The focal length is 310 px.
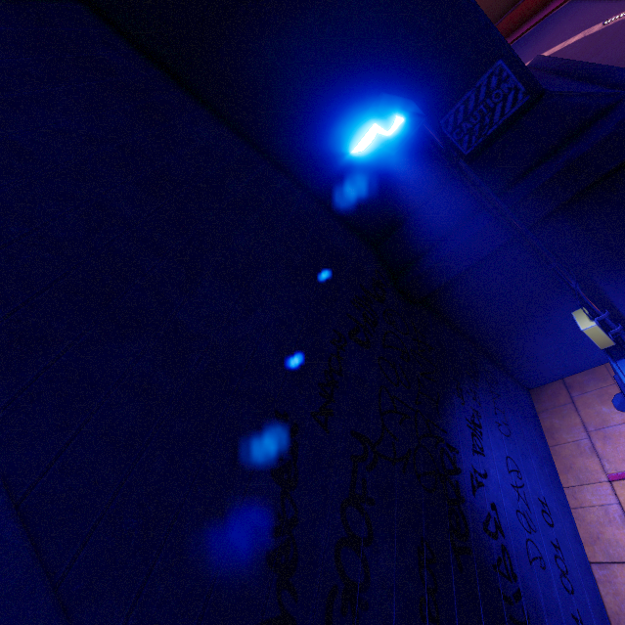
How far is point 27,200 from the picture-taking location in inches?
93.7

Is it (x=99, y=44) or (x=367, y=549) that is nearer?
(x=367, y=549)

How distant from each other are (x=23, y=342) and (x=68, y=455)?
0.75 meters

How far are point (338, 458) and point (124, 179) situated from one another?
3.34 m

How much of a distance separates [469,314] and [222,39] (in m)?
5.68

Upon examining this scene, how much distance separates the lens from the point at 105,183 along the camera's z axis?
9.47 ft

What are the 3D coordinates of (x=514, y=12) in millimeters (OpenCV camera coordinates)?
(14486, -21466, 22356)

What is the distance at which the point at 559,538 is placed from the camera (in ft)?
14.2

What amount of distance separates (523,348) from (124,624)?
21.7 ft

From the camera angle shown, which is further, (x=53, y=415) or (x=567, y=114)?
(x=567, y=114)

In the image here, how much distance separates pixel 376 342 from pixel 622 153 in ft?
11.4

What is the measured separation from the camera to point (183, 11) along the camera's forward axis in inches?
161

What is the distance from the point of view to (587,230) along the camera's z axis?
14.2 ft

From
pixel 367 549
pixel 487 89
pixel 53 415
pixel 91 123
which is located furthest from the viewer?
pixel 487 89

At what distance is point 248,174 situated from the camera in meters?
4.45

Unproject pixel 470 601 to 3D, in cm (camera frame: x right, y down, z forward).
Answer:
(146, 265, 288)

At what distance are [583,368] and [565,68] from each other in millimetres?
5083

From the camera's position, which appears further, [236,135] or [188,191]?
[236,135]

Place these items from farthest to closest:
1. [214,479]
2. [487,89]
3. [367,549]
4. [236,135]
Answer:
1. [236,135]
2. [487,89]
3. [367,549]
4. [214,479]

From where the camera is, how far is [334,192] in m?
5.19

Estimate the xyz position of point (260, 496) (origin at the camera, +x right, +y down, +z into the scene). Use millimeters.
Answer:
(-373, 1329, 2263)

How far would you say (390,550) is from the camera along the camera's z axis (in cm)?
266

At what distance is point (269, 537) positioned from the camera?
2156 mm
